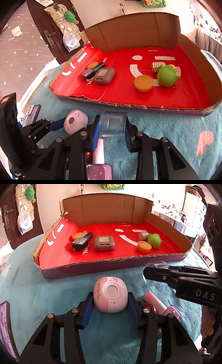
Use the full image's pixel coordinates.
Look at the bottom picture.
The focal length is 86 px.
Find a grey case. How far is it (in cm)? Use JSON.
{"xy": [104, 243], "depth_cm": 18.0}
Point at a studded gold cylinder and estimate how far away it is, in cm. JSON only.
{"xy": [143, 236], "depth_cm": 22.3}
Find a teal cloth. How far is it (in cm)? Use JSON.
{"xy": [41, 294], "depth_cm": 11.7}
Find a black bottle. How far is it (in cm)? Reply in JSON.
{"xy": [82, 242], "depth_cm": 18.1}
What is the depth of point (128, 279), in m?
0.151
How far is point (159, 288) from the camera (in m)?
0.140
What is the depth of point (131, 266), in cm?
16.2
